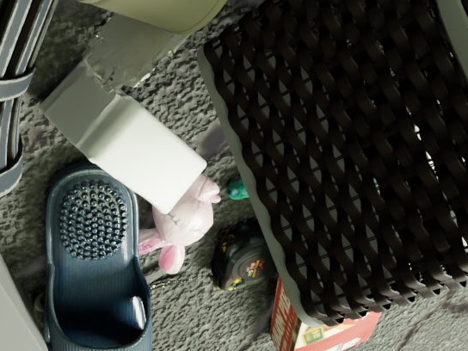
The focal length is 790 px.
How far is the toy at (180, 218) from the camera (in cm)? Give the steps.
Opposite edges: (204, 173), (146, 254)
True size ≈ 9.3 cm
Size in the image = √((204 − 146)² + (254 − 173)²) = 100 px
Depth = focal length × true size / size in the image = 790 × 9.3 / 100 = 73.5 cm
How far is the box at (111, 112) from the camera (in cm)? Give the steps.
Opposite edges: (74, 67), (204, 170)
True size ≈ 12.6 cm
Size in the image = √((204 − 74)² + (170 − 67)²) = 166 px
Depth = focal length × true size / size in the image = 790 × 12.6 / 166 = 60.0 cm
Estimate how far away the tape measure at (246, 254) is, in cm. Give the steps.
Opposite edges: (211, 273), (269, 250)
True size ≈ 6.5 cm
Size in the image = √((269 − 211)² + (273 − 250)²) = 62 px
Depth = focal length × true size / size in the image = 790 × 6.5 / 62 = 82.8 cm
